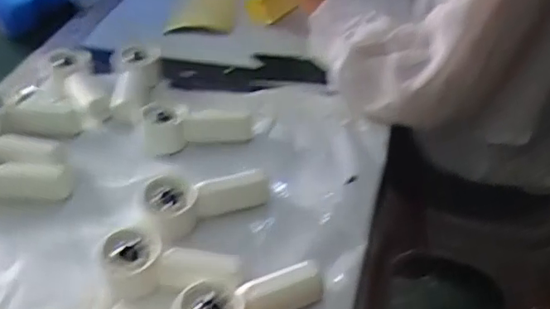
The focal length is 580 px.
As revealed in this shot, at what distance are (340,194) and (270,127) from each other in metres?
0.12

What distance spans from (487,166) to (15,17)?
2.228 ft

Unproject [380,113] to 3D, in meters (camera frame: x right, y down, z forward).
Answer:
(0.107, -0.042, 0.582)

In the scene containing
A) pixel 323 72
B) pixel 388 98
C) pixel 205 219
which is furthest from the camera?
pixel 323 72

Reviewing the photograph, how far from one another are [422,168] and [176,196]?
0.37 m

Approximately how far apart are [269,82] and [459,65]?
210 mm

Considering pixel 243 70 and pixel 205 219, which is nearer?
pixel 205 219

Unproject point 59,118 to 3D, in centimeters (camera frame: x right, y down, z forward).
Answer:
(-22.1, -3.6, 59.0)

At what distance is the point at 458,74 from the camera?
21.28 inches

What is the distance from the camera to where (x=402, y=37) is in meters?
0.57

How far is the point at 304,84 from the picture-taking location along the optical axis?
25.21 inches

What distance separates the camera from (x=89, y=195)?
20.41 inches

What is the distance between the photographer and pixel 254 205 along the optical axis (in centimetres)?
50.5

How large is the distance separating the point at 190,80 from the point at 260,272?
29.1cm

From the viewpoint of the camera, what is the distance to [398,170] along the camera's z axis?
72.3 centimetres

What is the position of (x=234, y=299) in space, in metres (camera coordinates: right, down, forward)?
(-0.028, 0.101, 0.402)

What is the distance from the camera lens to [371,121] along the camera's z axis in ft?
1.91

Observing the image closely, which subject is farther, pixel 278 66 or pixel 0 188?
pixel 278 66

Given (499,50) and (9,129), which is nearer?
(499,50)

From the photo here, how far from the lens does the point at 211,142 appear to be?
1.860 ft

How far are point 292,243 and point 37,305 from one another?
202 millimetres

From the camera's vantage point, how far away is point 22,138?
1.795 feet

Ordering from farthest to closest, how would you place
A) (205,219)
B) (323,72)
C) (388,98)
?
(323,72) → (388,98) → (205,219)
